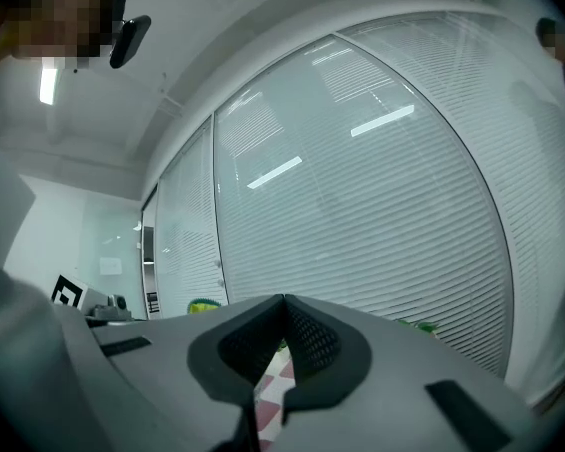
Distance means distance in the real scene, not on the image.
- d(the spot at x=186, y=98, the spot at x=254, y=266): 90.5 in
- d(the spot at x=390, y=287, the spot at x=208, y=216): 35.5 in
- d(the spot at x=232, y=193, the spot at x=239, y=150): 10.1 in
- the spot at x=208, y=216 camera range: 32.4 in
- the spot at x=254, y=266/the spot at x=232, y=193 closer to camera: The spot at x=254, y=266
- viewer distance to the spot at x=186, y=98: 55.8 in
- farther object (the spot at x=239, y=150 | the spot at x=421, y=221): The spot at x=239, y=150
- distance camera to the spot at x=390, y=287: 14.5 in
